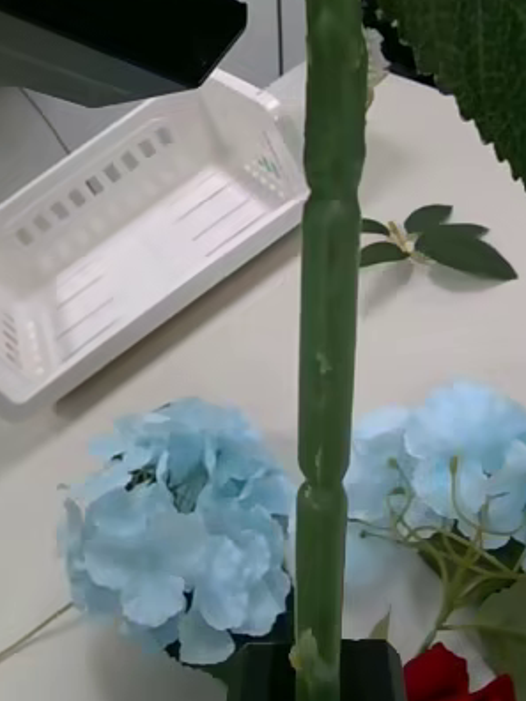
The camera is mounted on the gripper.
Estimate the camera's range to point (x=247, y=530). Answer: 41.3 cm
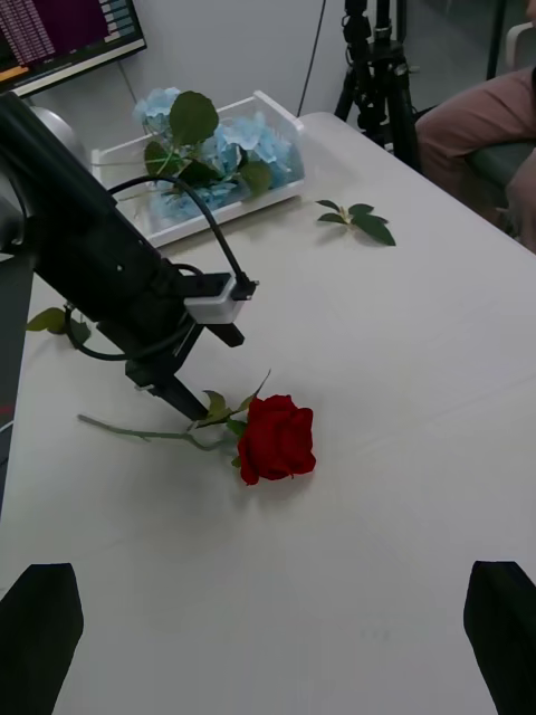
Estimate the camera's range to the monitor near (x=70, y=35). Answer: 172.7 cm
